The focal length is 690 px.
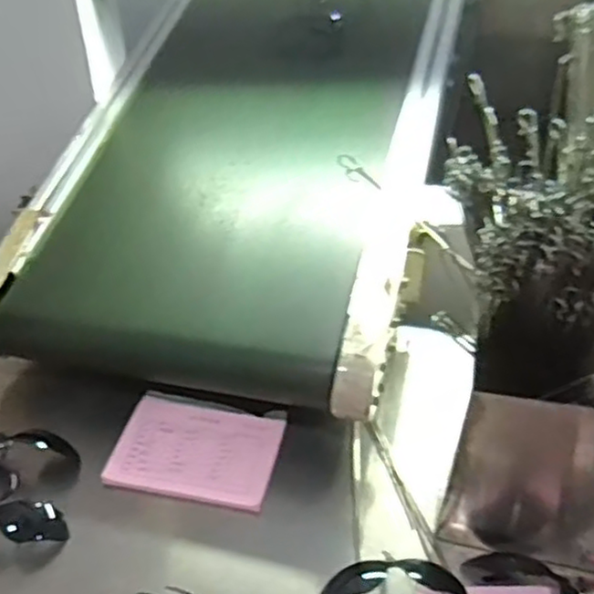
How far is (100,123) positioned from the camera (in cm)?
103.5

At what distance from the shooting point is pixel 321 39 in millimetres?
1109

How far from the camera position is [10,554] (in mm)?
651

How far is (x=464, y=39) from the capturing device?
8.696 ft

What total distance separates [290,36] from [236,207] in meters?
0.37

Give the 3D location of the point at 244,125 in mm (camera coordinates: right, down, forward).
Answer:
(-81, -240, 1033)

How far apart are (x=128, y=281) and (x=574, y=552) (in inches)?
21.73

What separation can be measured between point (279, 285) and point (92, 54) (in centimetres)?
51.2

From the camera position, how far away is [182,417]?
2.591ft

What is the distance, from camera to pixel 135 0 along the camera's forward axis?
1.11 metres

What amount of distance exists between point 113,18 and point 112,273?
456 millimetres

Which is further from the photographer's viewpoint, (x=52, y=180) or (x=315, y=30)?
(x=315, y=30)

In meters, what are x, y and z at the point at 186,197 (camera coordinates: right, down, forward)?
(-0.145, -0.125, 0.906)

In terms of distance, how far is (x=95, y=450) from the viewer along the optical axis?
75.5 centimetres

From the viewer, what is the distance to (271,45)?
1.11 metres

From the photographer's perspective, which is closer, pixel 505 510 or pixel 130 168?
pixel 505 510

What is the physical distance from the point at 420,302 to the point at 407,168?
16.1 cm

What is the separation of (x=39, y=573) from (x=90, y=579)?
0.05 meters

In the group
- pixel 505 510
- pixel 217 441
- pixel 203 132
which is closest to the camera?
pixel 505 510

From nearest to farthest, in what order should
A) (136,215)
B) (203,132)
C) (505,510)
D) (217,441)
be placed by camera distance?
(505,510) → (217,441) → (136,215) → (203,132)

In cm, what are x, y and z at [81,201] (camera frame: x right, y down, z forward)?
(-28.5, -12.4, 90.8)

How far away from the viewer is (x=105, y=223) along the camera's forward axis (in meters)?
0.89

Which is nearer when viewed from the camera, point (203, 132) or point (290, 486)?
point (290, 486)
